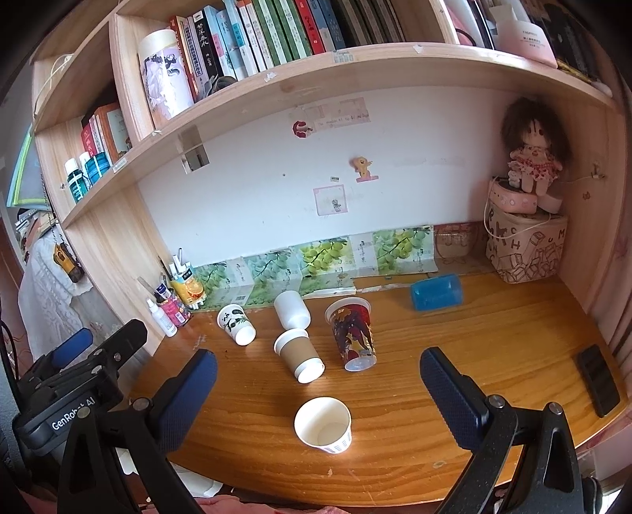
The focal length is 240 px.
The distance from the camera to the spot at (x=457, y=321) is 42.7 centimetres.
The spot at (x=256, y=155) sits 49.9 centimetres from the camera.
Relative to the camera, the spot at (x=475, y=188) sits at a depth of 47.1 centimetres.
Taking depth into account, the spot at (x=256, y=155) and the spot at (x=378, y=338) are 48.0 centimetres apart.
